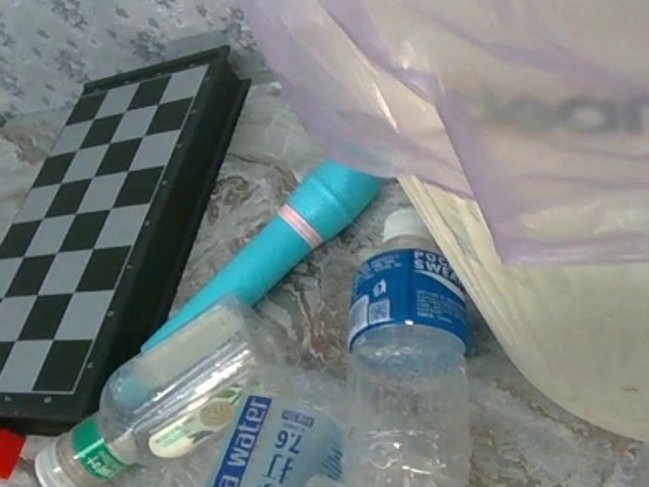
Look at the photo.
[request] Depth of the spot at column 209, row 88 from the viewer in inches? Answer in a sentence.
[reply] From the look of it, the spot at column 209, row 88 is 22.4 inches from the camera.
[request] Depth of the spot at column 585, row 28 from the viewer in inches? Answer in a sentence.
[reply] From the look of it, the spot at column 585, row 28 is 3.8 inches from the camera.
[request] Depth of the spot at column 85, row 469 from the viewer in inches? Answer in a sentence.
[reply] From the look of it, the spot at column 85, row 469 is 14.9 inches from the camera.
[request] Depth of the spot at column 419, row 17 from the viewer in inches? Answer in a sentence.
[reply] From the look of it, the spot at column 419, row 17 is 4.1 inches from the camera.
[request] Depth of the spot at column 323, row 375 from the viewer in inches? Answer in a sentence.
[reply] From the look of it, the spot at column 323, row 375 is 13.3 inches from the camera.
